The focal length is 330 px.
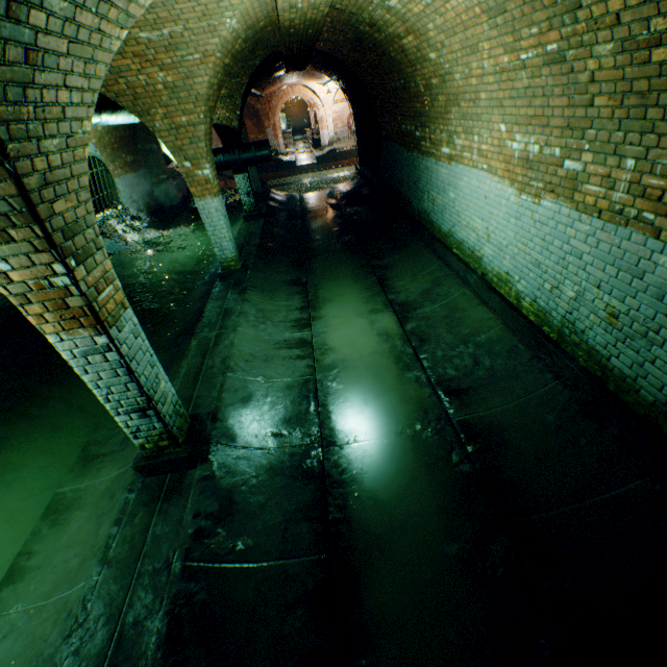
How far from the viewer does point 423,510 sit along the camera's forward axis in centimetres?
345

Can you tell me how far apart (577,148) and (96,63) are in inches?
164

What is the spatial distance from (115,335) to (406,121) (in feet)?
26.6

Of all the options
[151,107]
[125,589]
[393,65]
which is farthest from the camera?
[393,65]

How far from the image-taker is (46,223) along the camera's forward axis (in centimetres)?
218

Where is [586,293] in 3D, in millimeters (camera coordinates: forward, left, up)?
(3562, -2700, 429)

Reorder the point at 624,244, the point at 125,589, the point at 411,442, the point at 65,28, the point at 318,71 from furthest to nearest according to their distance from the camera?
1. the point at 318,71
2. the point at 411,442
3. the point at 624,244
4. the point at 125,589
5. the point at 65,28

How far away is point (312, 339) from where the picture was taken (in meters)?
6.09

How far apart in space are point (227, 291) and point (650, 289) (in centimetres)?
680

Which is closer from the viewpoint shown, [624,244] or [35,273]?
[35,273]

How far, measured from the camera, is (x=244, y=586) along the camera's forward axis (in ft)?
9.58

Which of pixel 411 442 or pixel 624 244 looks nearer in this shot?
pixel 624 244

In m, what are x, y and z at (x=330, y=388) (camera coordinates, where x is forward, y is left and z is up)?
(5.11, 0.04, -0.84)

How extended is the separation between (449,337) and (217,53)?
5.62 meters

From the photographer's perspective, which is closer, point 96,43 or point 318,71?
point 96,43

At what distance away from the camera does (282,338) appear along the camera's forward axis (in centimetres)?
611

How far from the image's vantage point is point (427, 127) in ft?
22.4

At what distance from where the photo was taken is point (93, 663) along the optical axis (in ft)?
8.00

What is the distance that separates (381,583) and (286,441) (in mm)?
1828

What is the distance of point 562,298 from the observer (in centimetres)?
394

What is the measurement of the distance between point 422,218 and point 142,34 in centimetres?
626

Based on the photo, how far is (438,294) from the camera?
6406mm

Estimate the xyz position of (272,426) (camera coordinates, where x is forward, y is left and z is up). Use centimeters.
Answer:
(441, 81, -123)
